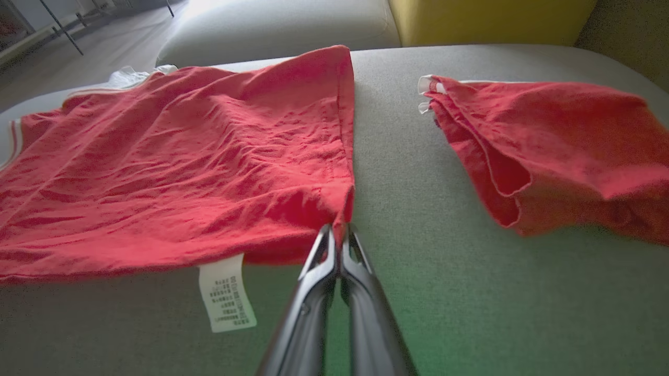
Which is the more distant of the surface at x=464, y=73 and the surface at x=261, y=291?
The surface at x=464, y=73 lies farther out.
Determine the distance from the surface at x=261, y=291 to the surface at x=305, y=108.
They're about 159 mm apart.
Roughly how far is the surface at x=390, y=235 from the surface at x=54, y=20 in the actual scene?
~2872 mm
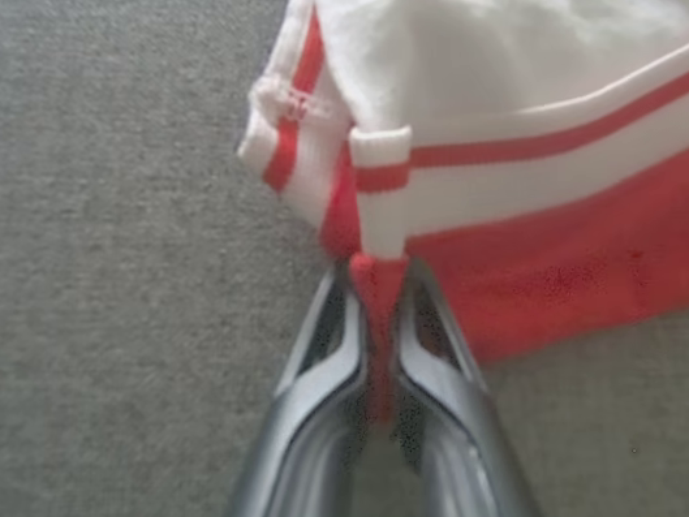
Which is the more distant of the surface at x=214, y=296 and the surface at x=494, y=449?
The surface at x=214, y=296 lies farther out.
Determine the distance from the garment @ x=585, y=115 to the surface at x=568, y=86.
They're about 5 mm apart.
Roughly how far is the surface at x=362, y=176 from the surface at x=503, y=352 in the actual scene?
~37 mm
